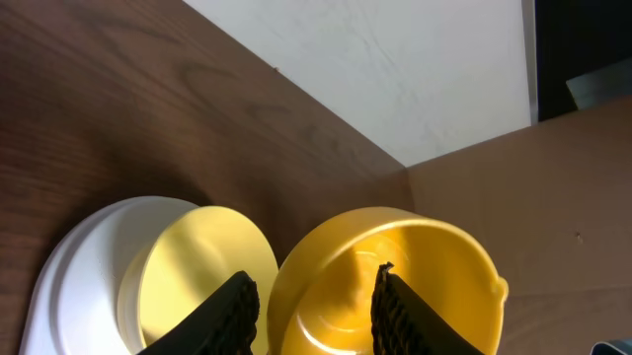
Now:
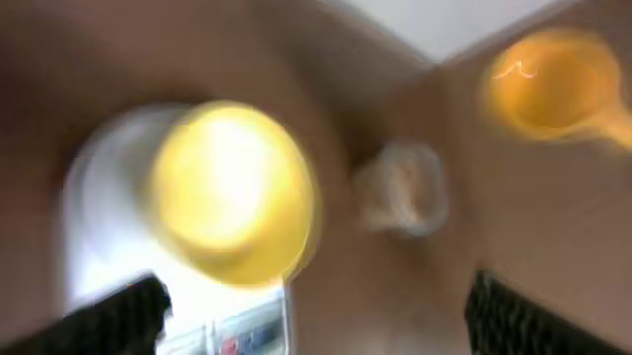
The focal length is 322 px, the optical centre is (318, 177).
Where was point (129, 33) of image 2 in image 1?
[159, 115]
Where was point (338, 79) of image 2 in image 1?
[331, 170]
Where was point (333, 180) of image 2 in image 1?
hidden
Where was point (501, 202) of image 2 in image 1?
hidden
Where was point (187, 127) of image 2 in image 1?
[199, 215]
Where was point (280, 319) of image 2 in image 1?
out of view
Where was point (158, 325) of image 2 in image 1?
on the gripper
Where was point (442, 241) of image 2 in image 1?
hidden
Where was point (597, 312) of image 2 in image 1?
out of view
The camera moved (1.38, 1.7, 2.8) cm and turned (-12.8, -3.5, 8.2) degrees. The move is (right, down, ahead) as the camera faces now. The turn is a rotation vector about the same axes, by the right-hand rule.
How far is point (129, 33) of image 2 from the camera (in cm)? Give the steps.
In image 1: (159, 115)
Lens distortion: small
With the camera's turn undone = (159, 115) rotated by (12.8, 3.5, -8.2) degrees = (161, 63)
Disparity in x = 161 - 129 = 32 px
Pixels from centre = 161 - 318 = -157 px
Depth = (focal length · move right - pixels from centre · move ahead) / disparity = (322 · 1.38 - (-157) · 2.8) / 32 = (444.36 - (-439.6)) / 32 = 883.96 / 32 = 27.6 cm
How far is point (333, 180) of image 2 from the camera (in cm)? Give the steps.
In image 1: hidden, so can't triangulate
Estimated depth ≈ 44.6 cm
